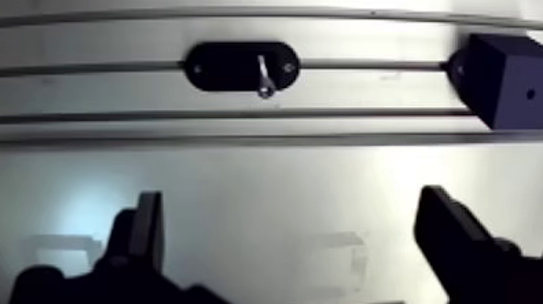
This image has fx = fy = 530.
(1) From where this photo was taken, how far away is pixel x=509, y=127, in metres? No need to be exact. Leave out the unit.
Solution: 0.47
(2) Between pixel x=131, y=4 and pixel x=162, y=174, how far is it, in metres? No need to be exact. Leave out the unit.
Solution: 0.17
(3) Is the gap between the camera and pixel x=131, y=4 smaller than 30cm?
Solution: no
